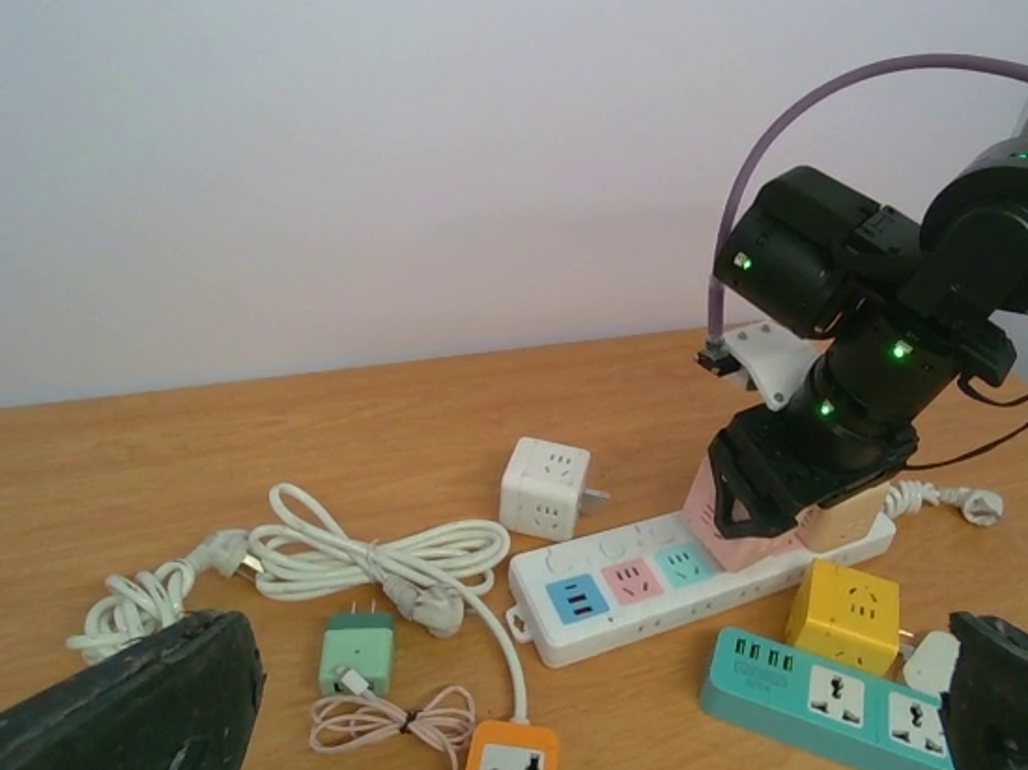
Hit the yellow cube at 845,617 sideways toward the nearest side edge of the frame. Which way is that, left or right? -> right
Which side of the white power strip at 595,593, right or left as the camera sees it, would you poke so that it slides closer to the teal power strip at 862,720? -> left
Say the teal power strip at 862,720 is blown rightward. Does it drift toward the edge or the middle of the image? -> the edge
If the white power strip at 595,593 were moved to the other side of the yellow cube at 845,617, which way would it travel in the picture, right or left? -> right
